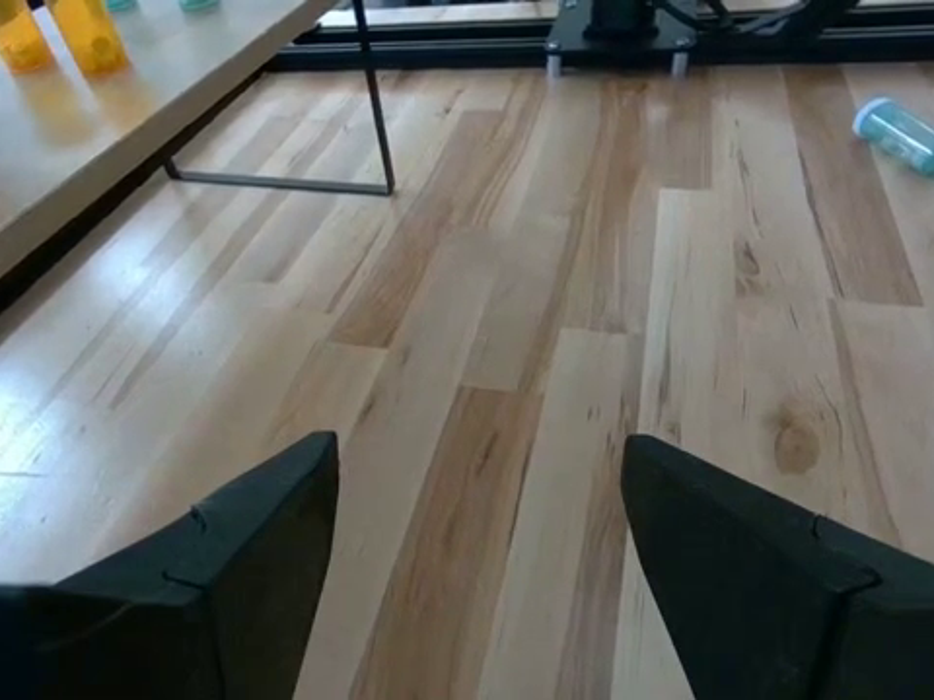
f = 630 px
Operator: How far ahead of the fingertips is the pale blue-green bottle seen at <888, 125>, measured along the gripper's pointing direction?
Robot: About 34cm
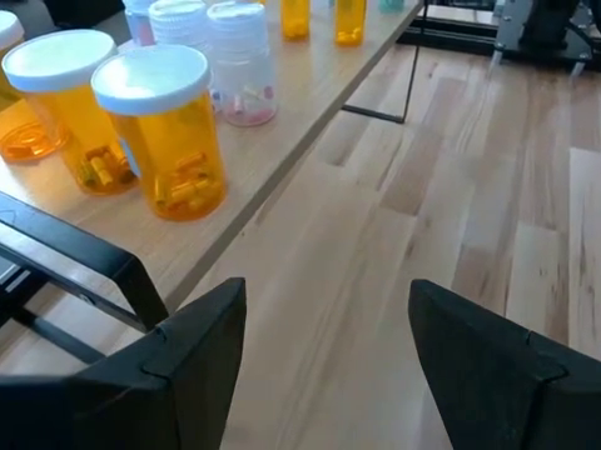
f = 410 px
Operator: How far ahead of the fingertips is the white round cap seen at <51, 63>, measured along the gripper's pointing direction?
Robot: About 8cm
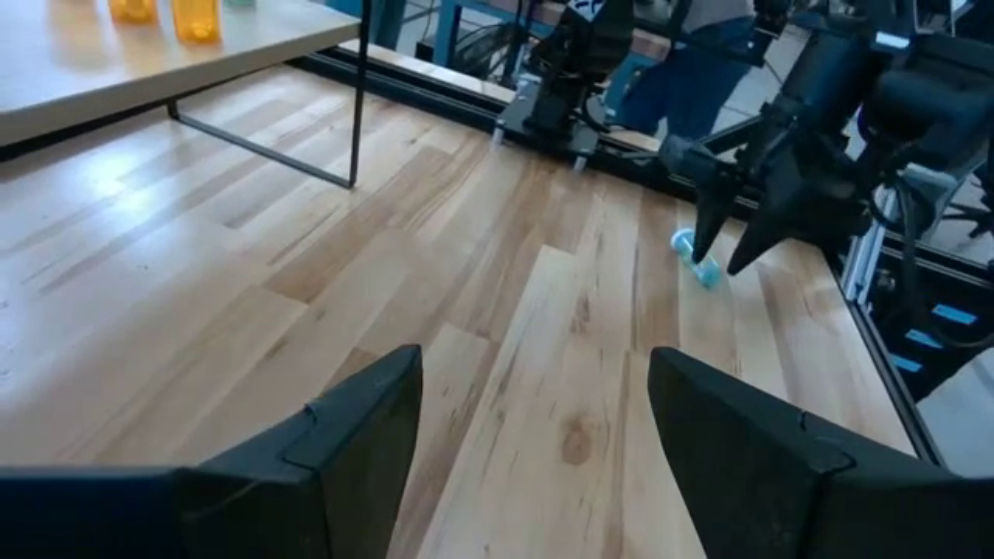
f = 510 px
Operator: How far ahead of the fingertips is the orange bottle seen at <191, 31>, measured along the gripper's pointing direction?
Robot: About 21cm
